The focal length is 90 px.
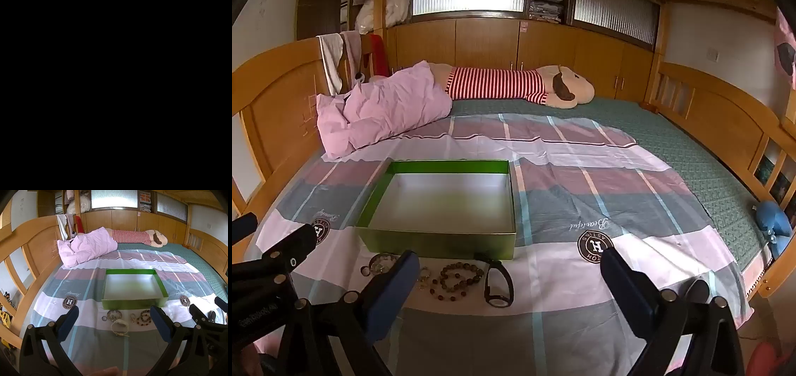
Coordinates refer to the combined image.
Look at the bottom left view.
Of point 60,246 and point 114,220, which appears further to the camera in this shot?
point 114,220

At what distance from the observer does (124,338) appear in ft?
0.867

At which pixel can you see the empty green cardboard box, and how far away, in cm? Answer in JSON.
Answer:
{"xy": [134, 303], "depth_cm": 32.5}

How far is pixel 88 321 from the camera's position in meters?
0.308

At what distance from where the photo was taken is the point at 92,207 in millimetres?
959

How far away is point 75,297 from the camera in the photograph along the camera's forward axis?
41.3 centimetres

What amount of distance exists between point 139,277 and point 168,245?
106.9cm

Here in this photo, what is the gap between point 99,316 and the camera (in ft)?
1.104

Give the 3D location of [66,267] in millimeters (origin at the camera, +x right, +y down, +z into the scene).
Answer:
(-372, -105, 619)

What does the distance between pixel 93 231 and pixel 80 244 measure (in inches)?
9.19

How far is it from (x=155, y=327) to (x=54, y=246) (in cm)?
85.0

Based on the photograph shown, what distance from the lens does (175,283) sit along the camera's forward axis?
436mm

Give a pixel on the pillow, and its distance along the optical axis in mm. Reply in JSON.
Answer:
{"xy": [87, 247], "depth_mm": 672}

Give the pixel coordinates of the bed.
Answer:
[199, 264]

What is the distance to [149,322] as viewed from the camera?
0.302 meters

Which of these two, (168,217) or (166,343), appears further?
(168,217)

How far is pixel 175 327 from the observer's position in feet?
0.191

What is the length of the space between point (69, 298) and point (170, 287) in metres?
0.568

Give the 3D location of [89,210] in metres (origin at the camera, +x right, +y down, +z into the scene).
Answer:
(-0.369, -1.063, 0.963)

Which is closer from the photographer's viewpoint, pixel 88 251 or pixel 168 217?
pixel 88 251
